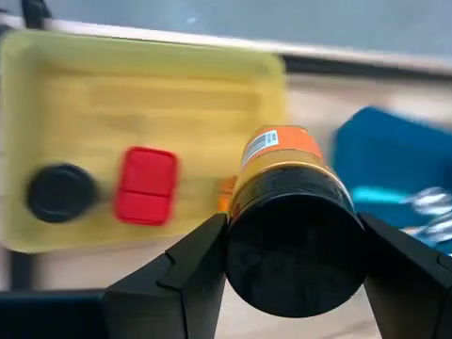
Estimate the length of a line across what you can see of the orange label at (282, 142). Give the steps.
Real size ≈ 3.1 cm
Opposite edges: (245, 147), (314, 139)
Size in the image = √((314 - 245)² + (147 - 139)²) = 69 px
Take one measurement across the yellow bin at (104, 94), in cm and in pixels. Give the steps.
Real size ≈ 20.3 cm
Opposite edges: (141, 40), (146, 238)
Size in the image = √((146 - 141)² + (238 - 40)²) = 198 px
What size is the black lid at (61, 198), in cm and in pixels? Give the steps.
Real size ≈ 4.7 cm
Opposite edges: (61, 164), (61, 221)
Size in the image = 221 - 164 = 57 px
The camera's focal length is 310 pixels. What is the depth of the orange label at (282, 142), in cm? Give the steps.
Depth = focal length · real size / size in the image = 310 · 3.1 / 69 = 13.9 cm
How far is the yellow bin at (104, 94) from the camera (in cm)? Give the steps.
Depth = focal length · real size / size in the image = 310 · 20.3 / 198 = 31.8 cm
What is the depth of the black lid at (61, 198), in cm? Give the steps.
Depth = focal length · real size / size in the image = 310 · 4.7 / 57 = 25.6 cm
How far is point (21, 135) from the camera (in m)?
0.284
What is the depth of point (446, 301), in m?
0.060
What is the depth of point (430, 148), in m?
0.456
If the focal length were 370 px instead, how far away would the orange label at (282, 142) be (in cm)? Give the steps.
Depth = focal length · real size / size in the image = 370 · 3.1 / 69 = 16.6 cm
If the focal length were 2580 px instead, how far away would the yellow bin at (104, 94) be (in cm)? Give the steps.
Depth = focal length · real size / size in the image = 2580 · 20.3 / 198 = 264.5 cm
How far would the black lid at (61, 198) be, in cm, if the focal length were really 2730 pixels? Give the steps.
Depth = focal length · real size / size in the image = 2730 · 4.7 / 57 = 225.1 cm
